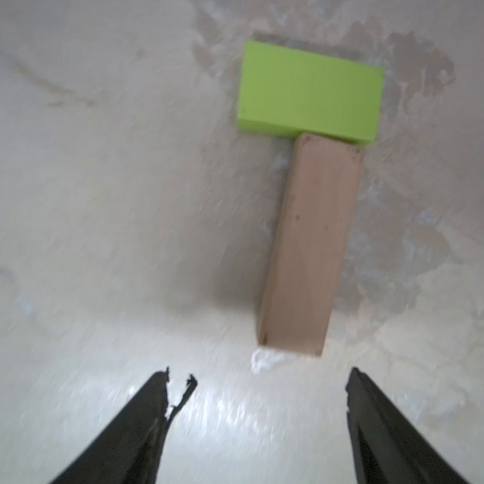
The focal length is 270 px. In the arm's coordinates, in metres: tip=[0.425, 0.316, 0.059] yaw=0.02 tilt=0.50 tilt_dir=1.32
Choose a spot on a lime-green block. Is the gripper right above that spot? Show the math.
Lime-green block: pixel (302, 91)
Going straight down, the gripper lands at: (249, 353)
Gap right in the picture ≈ 0.018 m
Gap up in the picture ≈ 0.109 m
Picture right, in the arm's axes = (cos(yaw), sin(yaw)) = (cos(0.02), sin(0.02)) = (1.000, 0.020)
Picture up, in the arm's axes = (-sin(yaw), cos(yaw)) = (-0.020, 1.000)
Move = gap right × picture right + gap up × picture up = 0.018 × (1.000, 0.020) + 0.109 × (-0.020, 1.000) = (0.016, 0.109) m
Goal = tip + move = (0.425, 0.316) + (0.016, 0.109) = (0.441, 0.425) m
Distance to move = √(0.016² + 0.109²) = 0.110 m
Lined up (within 0.02 m)? 0.110 ≥ 0.02, so no
